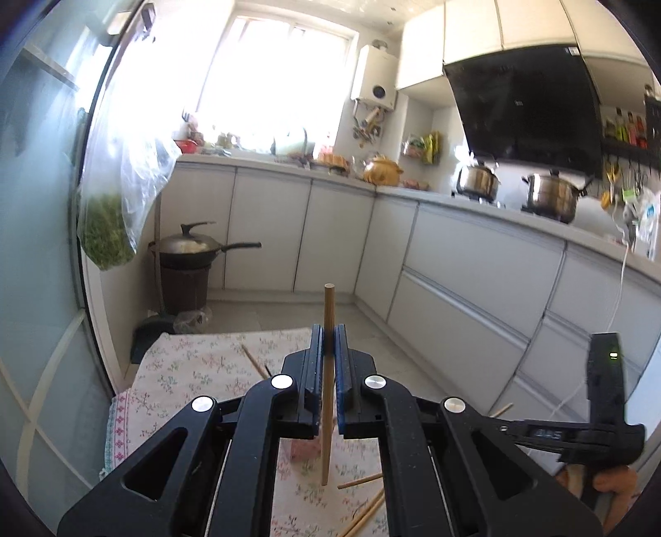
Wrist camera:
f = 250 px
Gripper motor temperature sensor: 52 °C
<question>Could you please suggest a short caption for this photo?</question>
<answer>Gripper at work in a bright kitchen</answer>
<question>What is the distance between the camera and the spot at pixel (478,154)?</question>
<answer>1102 mm</answer>
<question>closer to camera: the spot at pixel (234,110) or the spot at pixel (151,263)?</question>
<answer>The spot at pixel (151,263)</answer>
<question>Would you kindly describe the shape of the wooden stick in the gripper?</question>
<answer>Long, thin and straight</answer>
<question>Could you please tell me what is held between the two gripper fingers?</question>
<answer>A thin wooden stick</answer>
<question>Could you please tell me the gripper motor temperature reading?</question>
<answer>52 °C</answer>
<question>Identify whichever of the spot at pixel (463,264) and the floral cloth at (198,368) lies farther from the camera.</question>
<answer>The spot at pixel (463,264)</answer>
